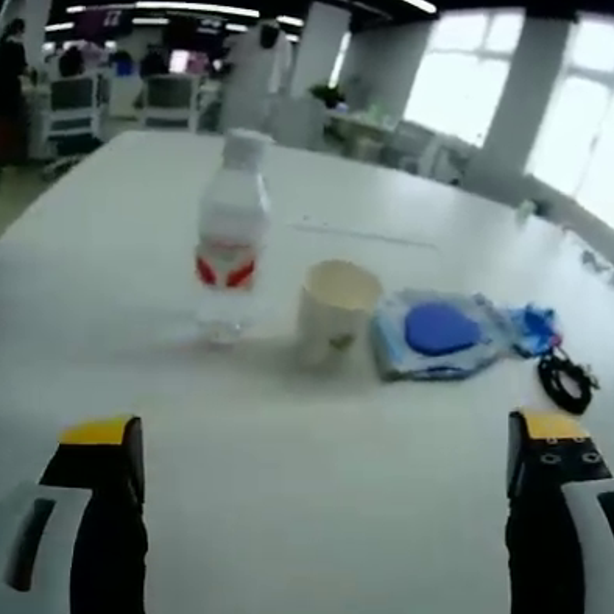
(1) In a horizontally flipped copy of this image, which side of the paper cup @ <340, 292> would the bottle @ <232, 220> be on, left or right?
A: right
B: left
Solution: A
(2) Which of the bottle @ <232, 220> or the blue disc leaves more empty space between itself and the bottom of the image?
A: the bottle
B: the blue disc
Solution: A
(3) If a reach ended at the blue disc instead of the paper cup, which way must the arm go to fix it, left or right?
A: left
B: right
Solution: A
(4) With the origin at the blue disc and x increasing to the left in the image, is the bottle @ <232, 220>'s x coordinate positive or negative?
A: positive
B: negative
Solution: A
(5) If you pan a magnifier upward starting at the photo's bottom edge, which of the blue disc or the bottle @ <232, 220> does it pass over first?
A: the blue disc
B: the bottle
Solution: A
